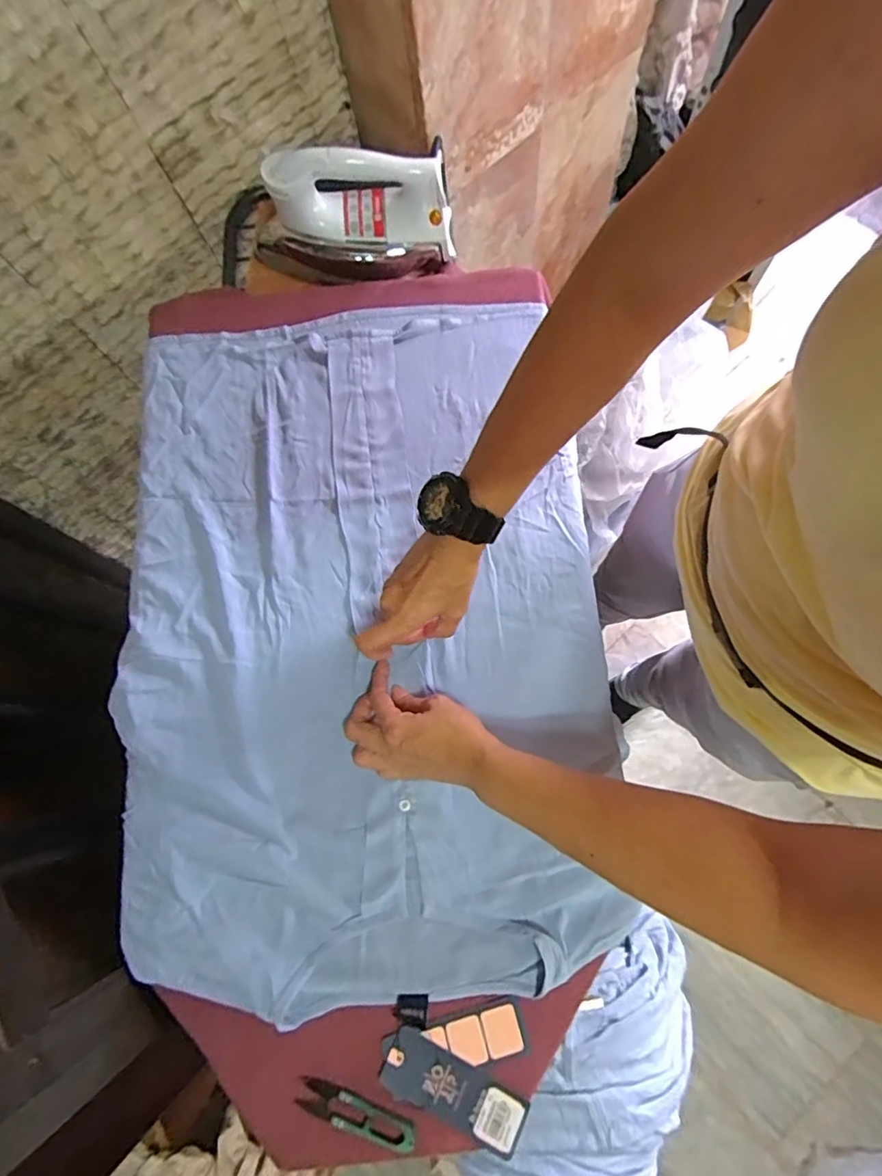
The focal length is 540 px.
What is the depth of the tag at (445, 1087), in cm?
44.6
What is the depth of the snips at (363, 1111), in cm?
43.8
